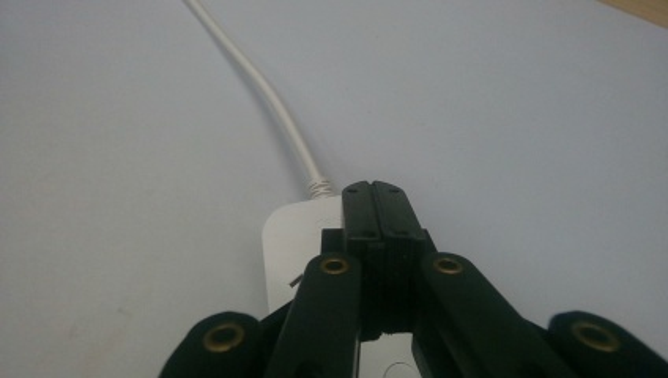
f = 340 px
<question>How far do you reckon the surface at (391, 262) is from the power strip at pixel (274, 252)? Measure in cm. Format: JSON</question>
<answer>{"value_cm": 10}</answer>
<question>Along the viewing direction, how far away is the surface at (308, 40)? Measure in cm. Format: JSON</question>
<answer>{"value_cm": 27}</answer>
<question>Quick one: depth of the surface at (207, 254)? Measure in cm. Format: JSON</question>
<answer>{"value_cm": 19}</answer>
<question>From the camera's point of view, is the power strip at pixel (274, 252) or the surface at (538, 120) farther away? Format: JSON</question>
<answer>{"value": "surface at (538, 120)"}</answer>
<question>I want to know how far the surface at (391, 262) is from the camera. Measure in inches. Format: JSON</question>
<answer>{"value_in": 3}</answer>
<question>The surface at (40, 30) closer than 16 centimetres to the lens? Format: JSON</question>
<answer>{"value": false}</answer>
